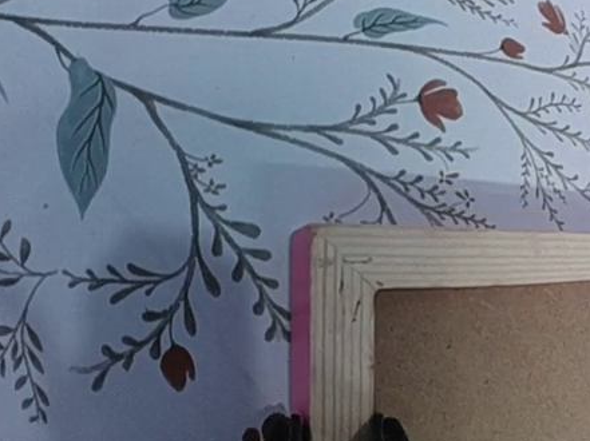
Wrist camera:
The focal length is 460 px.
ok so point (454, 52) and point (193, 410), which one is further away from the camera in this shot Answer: point (454, 52)
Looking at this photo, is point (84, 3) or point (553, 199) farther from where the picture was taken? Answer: point (553, 199)
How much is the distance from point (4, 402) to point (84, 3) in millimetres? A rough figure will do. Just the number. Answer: 106
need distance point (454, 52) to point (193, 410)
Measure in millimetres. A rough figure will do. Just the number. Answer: 127
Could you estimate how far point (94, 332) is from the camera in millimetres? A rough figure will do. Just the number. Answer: 99
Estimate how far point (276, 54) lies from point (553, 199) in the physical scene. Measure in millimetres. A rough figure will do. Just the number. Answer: 98
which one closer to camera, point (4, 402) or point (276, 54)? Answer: point (4, 402)
